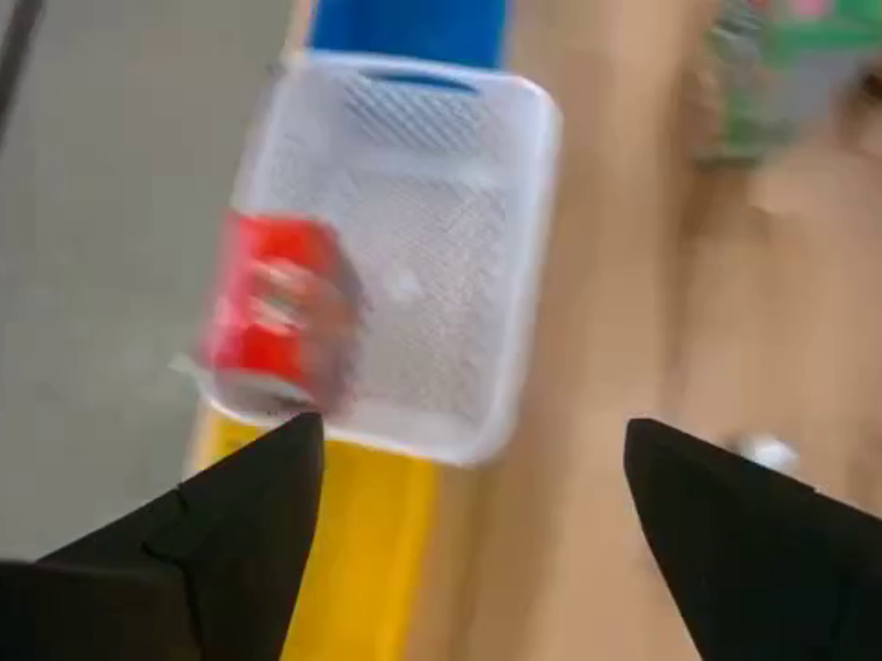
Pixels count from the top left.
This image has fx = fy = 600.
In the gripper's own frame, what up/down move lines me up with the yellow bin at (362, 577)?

0.193 m down

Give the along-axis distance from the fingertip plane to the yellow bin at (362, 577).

0.179 m

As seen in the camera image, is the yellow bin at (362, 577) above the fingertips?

no

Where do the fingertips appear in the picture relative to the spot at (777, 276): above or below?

below

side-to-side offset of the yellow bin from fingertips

0.045 m to the left

